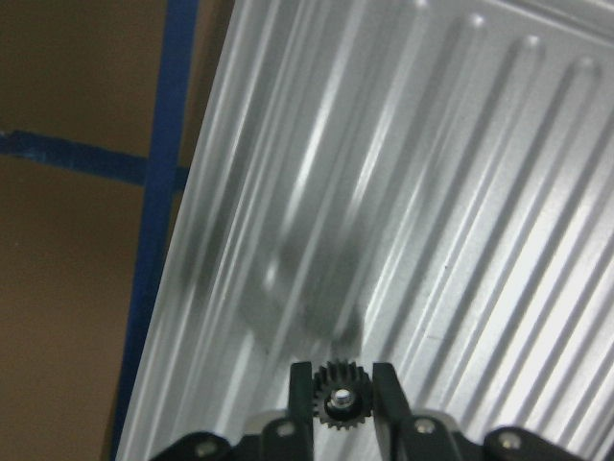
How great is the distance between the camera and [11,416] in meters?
0.18

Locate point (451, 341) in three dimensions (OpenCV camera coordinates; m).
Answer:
(0.053, 0.042, 0.167)

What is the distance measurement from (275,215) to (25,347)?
0.11 meters

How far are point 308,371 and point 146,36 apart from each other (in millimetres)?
120

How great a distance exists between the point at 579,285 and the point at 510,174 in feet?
0.16

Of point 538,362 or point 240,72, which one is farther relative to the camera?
point 538,362

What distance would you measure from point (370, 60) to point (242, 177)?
57 mm

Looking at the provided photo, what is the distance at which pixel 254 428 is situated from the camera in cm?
11.4

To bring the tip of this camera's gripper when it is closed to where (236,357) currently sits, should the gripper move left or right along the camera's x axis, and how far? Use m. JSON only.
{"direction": "left", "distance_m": 0.039}

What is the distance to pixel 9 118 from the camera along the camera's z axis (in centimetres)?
15.1

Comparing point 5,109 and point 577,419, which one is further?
point 577,419

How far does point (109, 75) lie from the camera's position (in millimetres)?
147

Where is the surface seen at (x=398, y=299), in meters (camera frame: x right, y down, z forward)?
(0.033, 0.025, 0.163)

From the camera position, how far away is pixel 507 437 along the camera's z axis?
0.348 ft

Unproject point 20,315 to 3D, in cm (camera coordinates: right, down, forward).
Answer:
(-10.9, 3.2, 16.8)

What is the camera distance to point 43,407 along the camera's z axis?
0.585 ft

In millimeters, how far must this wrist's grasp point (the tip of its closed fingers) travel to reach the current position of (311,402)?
35

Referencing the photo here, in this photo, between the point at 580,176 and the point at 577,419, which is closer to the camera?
the point at 580,176

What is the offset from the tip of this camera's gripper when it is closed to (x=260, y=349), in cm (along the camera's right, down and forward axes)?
(-3.0, -1.3, 0.9)

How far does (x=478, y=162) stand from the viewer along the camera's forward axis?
151 millimetres

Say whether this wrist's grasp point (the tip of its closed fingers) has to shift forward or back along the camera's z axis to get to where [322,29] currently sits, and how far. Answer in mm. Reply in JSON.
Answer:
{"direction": "back", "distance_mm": 18}

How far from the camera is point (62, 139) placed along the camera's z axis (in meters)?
0.15

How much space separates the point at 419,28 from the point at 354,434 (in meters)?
0.15

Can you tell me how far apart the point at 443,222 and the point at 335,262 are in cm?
4.1

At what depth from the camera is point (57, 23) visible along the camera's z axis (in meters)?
0.14
